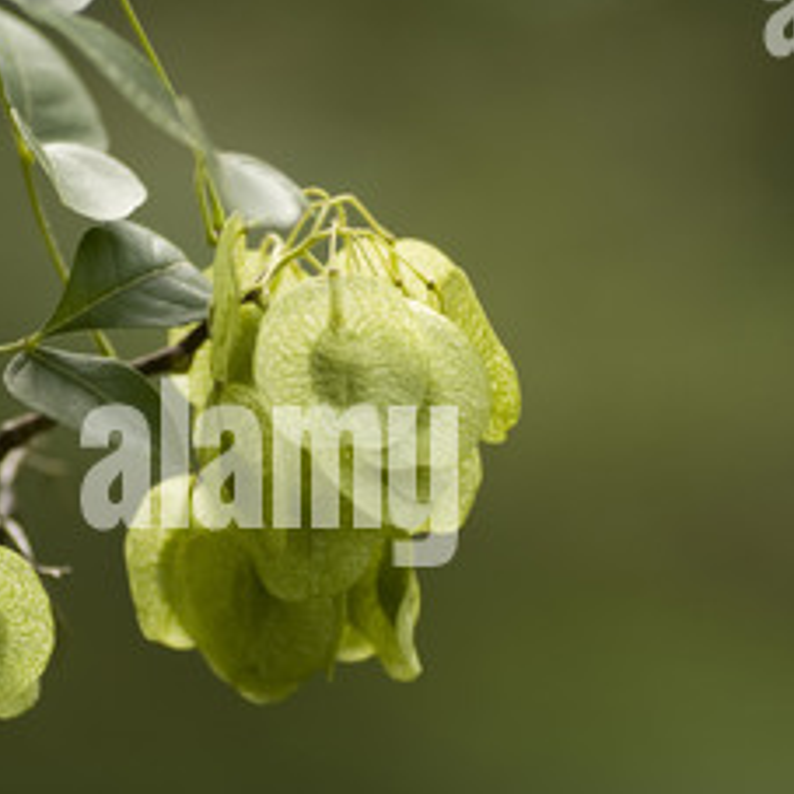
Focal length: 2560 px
the drooping fruit cluster at (320,452) end-to-end length (m): 0.05
the round papery fruit at (369,365) observed depth (m): 0.27
the drooping fruit cluster at (320,452) → the round papery fruit at (369,365) length (m): 0.01
